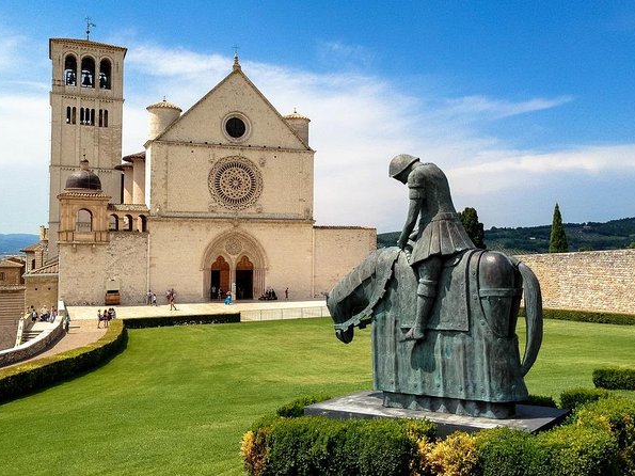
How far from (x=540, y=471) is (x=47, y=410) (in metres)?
12.1

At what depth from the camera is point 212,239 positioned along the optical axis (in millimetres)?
44337

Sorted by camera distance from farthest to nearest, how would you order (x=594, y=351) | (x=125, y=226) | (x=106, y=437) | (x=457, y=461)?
(x=125, y=226) > (x=594, y=351) > (x=106, y=437) > (x=457, y=461)

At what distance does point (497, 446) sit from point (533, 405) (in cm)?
250

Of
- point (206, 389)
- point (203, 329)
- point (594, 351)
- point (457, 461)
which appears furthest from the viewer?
point (203, 329)

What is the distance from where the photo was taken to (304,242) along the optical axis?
46.9 meters

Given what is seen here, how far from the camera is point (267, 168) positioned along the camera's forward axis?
46170mm

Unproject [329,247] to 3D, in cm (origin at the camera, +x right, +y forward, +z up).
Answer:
(87, 4746, -67)

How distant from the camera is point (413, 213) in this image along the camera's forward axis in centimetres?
825

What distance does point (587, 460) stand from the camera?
6.36 m

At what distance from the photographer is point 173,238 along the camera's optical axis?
43.3 meters

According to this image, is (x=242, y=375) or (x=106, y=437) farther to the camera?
(x=242, y=375)

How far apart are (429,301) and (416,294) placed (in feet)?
0.80

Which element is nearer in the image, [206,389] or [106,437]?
[106,437]

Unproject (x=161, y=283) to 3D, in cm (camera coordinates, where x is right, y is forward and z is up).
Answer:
(-1037, 4290, -302)

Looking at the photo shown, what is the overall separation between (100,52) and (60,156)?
962cm

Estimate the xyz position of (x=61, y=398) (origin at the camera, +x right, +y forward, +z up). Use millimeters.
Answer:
(-6505, 16405, -4079)

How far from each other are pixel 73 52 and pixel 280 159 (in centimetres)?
2159

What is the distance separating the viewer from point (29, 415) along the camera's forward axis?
1442 cm

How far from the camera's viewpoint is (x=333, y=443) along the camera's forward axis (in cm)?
731

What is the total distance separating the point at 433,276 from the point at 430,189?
3.72 ft

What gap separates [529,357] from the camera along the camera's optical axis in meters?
7.57
